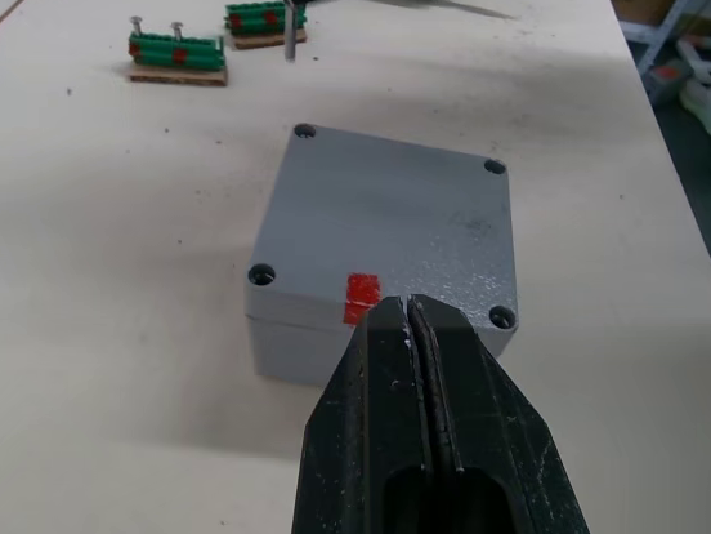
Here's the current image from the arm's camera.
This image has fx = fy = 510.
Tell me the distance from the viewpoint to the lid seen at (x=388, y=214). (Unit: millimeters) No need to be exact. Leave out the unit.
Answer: 156
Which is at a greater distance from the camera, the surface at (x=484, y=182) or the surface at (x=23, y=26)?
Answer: surface at (x=23, y=26)
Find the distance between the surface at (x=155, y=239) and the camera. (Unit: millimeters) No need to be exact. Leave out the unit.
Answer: 203
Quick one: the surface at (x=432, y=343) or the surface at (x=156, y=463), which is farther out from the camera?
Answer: surface at (x=156, y=463)
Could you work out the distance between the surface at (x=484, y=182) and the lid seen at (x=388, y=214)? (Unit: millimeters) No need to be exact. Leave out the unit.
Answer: 39
